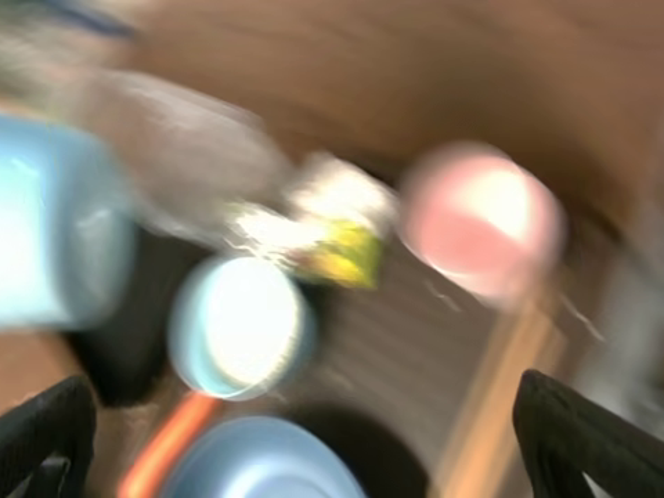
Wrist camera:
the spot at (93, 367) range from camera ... 515 mm
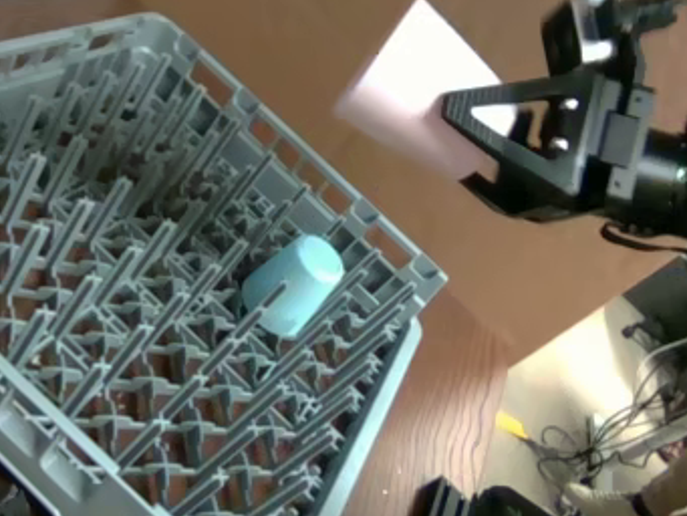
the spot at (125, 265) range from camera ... 508 mm
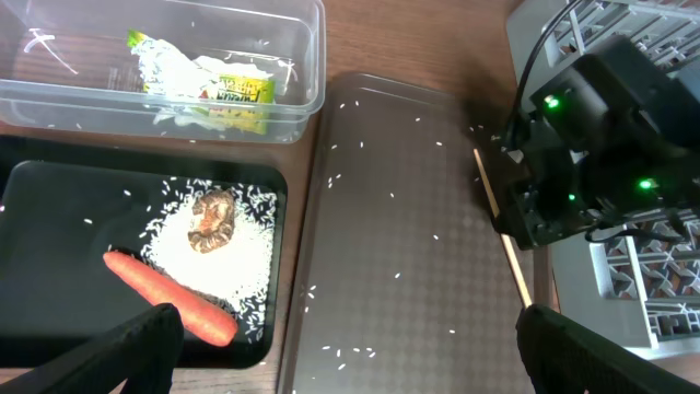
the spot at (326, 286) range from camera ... 371 mm
